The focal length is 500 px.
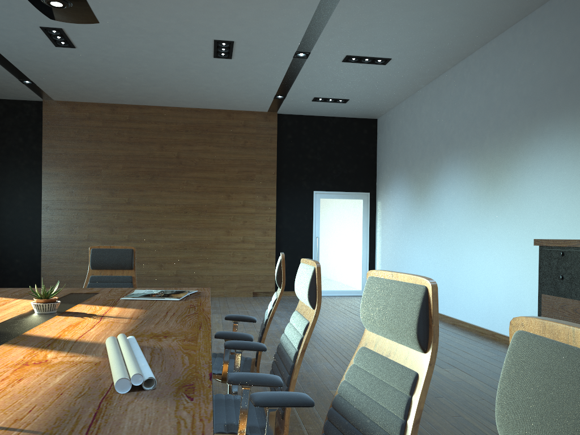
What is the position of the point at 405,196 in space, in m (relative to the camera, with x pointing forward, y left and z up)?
(8.96, -2.07, 0.78)

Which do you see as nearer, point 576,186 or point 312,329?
point 312,329

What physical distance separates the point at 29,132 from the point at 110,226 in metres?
2.31

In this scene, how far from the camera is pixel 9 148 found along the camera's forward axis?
9.39m

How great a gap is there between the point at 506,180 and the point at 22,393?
5.74 metres

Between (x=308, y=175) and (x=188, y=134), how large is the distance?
2.53m

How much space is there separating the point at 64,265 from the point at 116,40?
15.6 ft

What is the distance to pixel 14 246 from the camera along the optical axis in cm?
942

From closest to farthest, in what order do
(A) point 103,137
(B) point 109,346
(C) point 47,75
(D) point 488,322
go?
(B) point 109,346 < (D) point 488,322 < (C) point 47,75 < (A) point 103,137

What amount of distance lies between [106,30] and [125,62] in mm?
1131

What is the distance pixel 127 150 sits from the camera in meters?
9.64

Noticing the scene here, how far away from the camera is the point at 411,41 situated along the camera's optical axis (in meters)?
6.36

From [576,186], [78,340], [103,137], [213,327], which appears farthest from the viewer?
[103,137]

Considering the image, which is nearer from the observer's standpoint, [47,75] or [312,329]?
[312,329]

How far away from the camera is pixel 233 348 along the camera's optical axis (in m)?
2.53

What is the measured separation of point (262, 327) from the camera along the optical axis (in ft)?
9.95

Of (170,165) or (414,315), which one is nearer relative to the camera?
(414,315)

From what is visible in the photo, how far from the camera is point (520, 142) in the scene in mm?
5673

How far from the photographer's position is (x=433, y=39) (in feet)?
20.6

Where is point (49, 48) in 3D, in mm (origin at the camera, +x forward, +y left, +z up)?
(6763, 3241, 2591)

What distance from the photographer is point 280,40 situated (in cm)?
638

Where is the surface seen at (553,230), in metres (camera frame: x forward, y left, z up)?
(5.11, -2.68, 0.10)

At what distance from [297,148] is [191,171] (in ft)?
7.16
